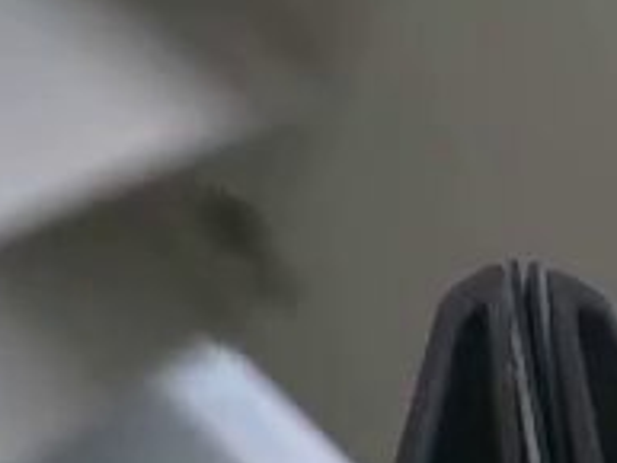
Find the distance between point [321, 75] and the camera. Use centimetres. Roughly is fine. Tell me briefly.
The distance between the lens and point [321, 75] is 74 cm.
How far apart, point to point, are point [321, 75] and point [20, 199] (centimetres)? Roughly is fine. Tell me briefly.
From point [321, 75] to point [20, 199] it is 24 cm.
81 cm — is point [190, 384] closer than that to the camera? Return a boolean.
False
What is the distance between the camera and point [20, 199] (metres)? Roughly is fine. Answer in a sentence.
From the viewpoint of this photo, point [20, 199] is 0.58 m away.
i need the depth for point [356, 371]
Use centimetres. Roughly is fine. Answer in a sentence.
From the viewpoint of this photo, point [356, 371] is 86 cm away.
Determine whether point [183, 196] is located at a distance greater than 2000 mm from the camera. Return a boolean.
False
